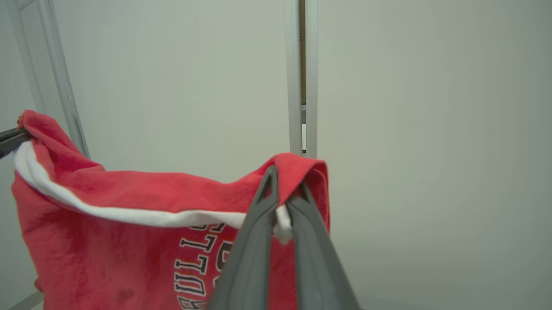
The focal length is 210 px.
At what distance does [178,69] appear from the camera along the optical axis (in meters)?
0.714

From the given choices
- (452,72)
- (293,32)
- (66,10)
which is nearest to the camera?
(452,72)

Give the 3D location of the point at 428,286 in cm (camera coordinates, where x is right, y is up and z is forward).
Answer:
(45.0, -39.3, 60.4)

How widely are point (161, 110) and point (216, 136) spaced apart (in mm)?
249

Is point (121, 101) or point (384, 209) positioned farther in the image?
point (121, 101)

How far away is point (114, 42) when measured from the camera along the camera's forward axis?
0.774m

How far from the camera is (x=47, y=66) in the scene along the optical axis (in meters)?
0.810

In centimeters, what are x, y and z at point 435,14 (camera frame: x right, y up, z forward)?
(36.0, 31.3, 45.9)

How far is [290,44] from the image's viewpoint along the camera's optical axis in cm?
57.9

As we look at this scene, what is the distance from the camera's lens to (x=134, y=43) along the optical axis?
74.5cm

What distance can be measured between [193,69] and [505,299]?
1.149 metres

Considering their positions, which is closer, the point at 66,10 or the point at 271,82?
the point at 271,82

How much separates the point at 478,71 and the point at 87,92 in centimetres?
134.0

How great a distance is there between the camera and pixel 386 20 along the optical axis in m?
0.493

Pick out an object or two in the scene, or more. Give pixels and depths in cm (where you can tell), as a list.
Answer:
- metal post [294,77]: 59.9 cm
- garment [108,241]

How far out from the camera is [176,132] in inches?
30.74

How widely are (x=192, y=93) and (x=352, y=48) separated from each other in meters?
0.511

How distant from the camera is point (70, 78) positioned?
2.958 ft
